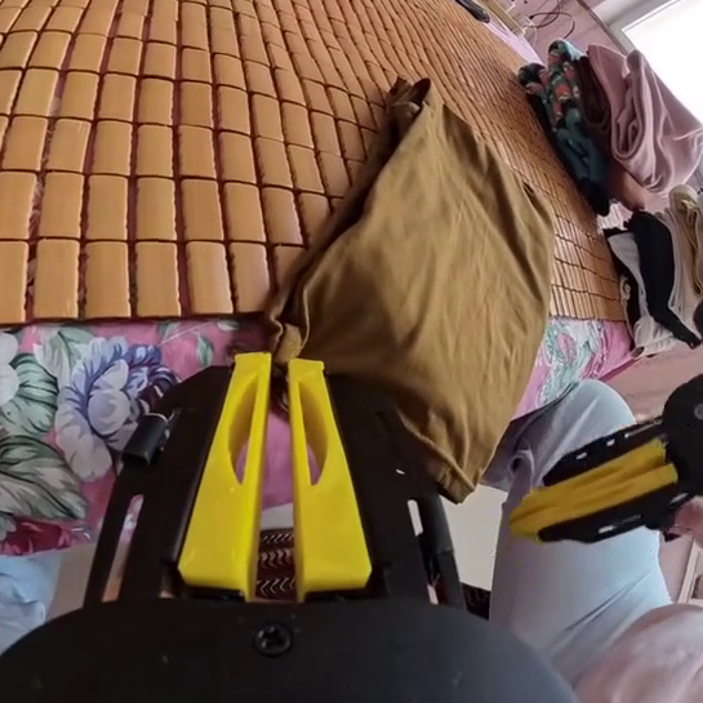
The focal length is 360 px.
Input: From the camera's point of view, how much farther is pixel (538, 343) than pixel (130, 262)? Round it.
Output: 0.20 m
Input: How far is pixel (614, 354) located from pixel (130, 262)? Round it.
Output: 0.90 m
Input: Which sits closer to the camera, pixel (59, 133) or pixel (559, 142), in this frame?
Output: pixel (59, 133)
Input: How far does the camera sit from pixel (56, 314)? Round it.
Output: 0.14 m
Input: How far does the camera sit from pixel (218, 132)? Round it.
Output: 0.23 m
